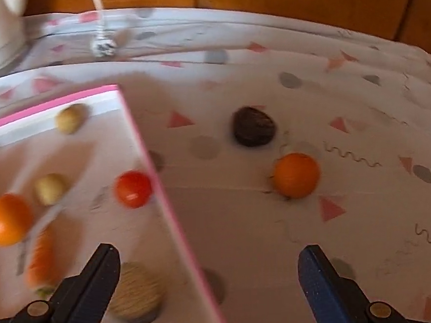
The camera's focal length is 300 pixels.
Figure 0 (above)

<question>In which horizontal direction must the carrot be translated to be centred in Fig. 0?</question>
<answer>right</answer>
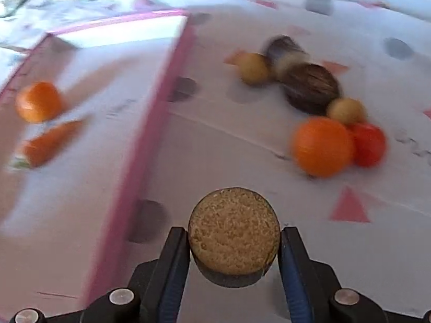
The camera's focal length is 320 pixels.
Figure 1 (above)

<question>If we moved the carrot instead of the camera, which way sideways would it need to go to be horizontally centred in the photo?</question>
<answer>right</answer>
